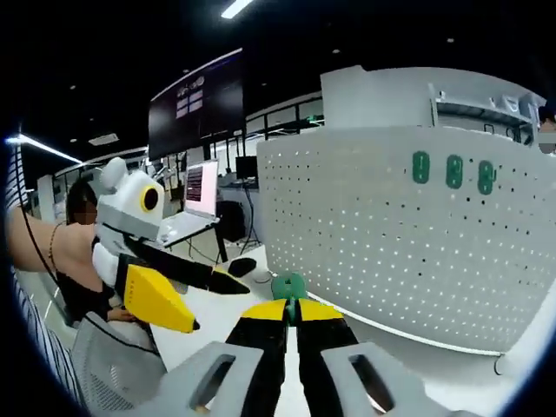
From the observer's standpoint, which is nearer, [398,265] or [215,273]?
[215,273]

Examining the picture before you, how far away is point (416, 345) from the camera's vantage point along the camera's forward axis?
0.222 m

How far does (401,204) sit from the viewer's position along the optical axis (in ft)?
0.771

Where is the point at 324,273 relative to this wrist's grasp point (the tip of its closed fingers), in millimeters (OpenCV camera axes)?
(66, 74, 251)

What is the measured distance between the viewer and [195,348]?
0.259 metres

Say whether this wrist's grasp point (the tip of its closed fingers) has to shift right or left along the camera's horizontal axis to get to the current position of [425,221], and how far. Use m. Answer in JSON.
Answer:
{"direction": "right", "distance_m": 0.186}

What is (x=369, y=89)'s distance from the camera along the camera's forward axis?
210.2cm

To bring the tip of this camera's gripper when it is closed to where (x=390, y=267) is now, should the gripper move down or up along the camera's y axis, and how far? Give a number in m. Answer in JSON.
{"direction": "down", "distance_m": 0.035}

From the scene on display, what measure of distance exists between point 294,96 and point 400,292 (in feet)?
13.923

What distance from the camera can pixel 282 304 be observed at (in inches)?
3.80

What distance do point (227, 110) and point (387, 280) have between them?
25.59 inches

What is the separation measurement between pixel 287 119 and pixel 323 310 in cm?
459.4

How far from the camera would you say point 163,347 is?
24.0 cm

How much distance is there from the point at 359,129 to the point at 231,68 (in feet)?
1.778

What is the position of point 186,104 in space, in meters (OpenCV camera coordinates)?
(-0.419, -0.445, 0.568)

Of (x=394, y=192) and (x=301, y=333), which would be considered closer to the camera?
(x=301, y=333)

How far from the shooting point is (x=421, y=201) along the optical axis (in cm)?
21.1

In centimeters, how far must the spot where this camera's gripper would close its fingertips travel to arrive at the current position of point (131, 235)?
17.3

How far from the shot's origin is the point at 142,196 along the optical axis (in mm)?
139

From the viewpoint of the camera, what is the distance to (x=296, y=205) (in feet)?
1.282

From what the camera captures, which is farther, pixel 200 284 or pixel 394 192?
pixel 394 192

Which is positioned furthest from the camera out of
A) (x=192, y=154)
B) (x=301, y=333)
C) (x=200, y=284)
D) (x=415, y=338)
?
(x=192, y=154)

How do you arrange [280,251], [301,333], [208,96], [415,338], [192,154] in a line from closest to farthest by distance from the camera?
[301,333], [415,338], [280,251], [208,96], [192,154]

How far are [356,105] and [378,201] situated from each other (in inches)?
109.11

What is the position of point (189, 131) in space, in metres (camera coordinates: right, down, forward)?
(-0.389, -0.322, 0.595)

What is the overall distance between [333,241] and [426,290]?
7.91 inches

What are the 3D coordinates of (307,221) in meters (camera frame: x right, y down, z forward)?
(0.040, 0.017, 0.379)
